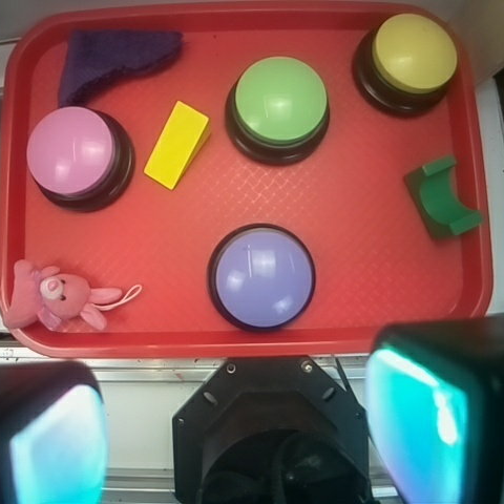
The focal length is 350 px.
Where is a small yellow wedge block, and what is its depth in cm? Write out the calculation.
Position in the image: (177, 145)
Opposite edges: (159, 183), (196, 110)
Apparent size = √((196 - 159)² + (183 - 110)²) = 82 px
Real size ≈ 6.5 cm
Distance = focal length × real size / apparent size = 350 × 6.5 / 82 = 27.7 cm
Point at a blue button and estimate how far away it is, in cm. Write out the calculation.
Position in the image: (263, 277)
Opposite edges: (207, 277), (314, 277)
Apparent size = 314 - 207 = 107 px
Real size ≈ 8.1 cm
Distance = focal length × real size / apparent size = 350 × 8.1 / 107 = 26.5 cm
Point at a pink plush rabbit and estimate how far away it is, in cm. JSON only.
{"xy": [58, 294], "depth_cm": 25.2}
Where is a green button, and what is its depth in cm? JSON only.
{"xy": [281, 103], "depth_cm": 25.9}
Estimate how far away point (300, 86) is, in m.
0.261
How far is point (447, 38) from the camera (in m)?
0.266
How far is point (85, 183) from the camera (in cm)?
26.2
